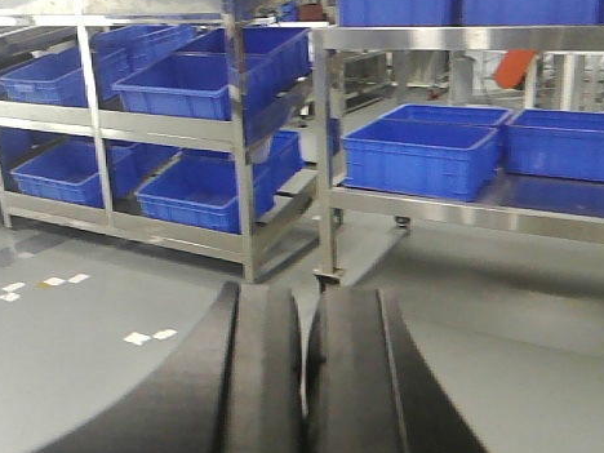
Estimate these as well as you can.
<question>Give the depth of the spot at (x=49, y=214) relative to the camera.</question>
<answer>252.5 centimeters</answer>
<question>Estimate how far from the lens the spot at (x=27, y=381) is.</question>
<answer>169.2 centimeters</answer>
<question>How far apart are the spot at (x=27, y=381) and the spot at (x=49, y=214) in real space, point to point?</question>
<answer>99.0 centimeters</answer>
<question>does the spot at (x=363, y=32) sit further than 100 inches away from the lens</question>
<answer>no</answer>
